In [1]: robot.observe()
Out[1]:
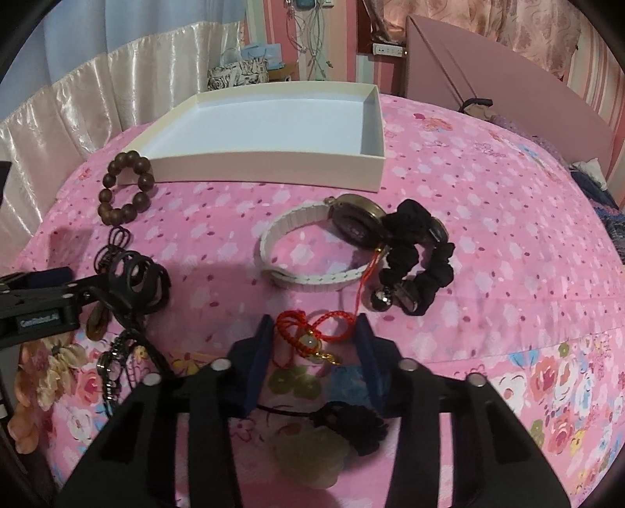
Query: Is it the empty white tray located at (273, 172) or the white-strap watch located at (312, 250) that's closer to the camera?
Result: the white-strap watch
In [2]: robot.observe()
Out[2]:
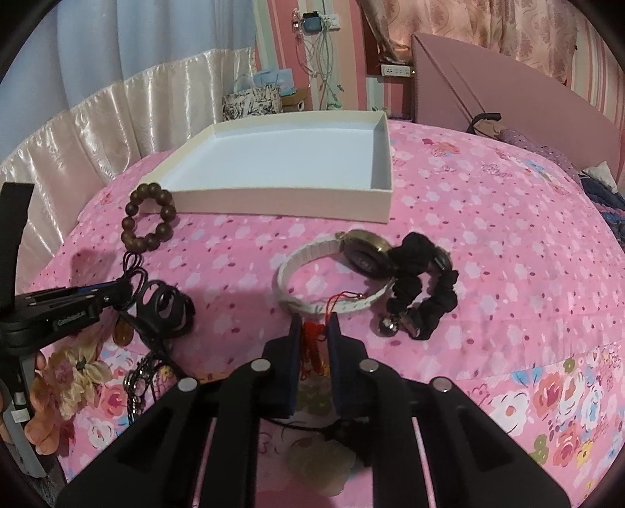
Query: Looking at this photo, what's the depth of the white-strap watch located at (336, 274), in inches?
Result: 7.0 inches
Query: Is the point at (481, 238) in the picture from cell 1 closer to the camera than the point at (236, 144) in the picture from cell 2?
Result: yes
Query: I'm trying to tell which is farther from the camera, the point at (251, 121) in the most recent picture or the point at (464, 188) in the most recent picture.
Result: the point at (251, 121) in the most recent picture
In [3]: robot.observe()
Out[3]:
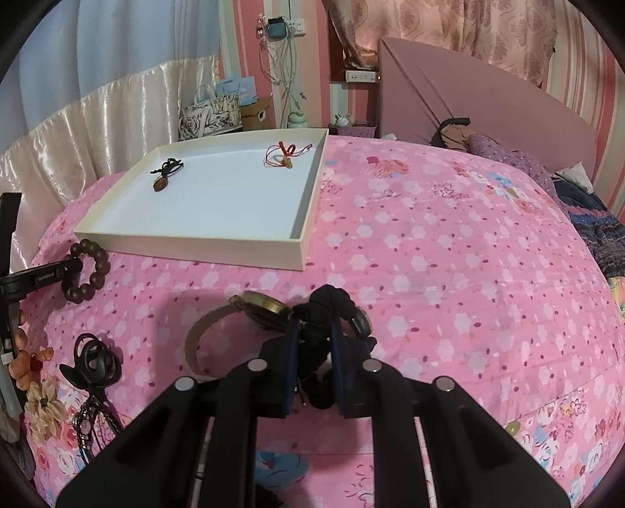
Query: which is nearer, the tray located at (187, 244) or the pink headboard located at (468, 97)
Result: the tray
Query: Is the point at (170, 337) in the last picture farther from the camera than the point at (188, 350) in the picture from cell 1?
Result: yes
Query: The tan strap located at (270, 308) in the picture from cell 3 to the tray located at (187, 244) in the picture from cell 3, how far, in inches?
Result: 4.2 inches
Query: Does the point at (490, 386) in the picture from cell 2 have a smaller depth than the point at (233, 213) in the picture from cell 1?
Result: yes
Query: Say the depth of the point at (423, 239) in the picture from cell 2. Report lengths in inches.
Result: 5.5 inches
